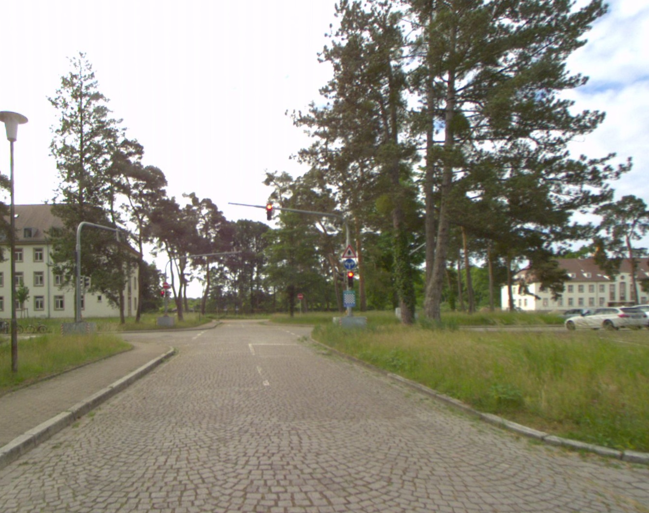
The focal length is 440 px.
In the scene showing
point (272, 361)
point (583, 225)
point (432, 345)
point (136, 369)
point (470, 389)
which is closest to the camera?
point (470, 389)

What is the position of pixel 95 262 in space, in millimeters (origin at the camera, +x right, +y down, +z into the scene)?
(-19112, 305, 34021)

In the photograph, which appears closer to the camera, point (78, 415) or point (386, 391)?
point (78, 415)

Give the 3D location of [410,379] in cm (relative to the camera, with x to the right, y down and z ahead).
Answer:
(178, 274, 1010)

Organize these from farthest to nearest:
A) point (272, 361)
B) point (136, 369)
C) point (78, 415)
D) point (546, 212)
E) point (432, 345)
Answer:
1. point (546, 212)
2. point (272, 361)
3. point (136, 369)
4. point (432, 345)
5. point (78, 415)

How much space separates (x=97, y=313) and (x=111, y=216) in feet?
88.2

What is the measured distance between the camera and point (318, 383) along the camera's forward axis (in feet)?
31.8

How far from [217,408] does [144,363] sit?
6255 millimetres

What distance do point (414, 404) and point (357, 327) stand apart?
13.5 metres

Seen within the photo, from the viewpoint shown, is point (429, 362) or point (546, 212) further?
point (546, 212)

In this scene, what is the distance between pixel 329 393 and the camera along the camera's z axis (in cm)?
874

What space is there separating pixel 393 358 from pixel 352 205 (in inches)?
762

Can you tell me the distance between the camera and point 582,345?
950 centimetres

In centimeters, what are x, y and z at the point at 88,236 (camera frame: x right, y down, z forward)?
(-1906, -181, 3297)

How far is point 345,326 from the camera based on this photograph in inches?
875

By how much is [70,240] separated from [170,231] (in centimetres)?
887

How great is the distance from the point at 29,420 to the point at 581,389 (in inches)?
339

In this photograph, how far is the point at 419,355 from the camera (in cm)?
1032

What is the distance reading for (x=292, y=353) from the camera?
15.9 meters

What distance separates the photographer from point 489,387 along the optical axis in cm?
794

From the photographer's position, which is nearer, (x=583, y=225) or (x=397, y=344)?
(x=397, y=344)

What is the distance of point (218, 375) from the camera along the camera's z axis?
10.7 metres

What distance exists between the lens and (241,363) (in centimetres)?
1308
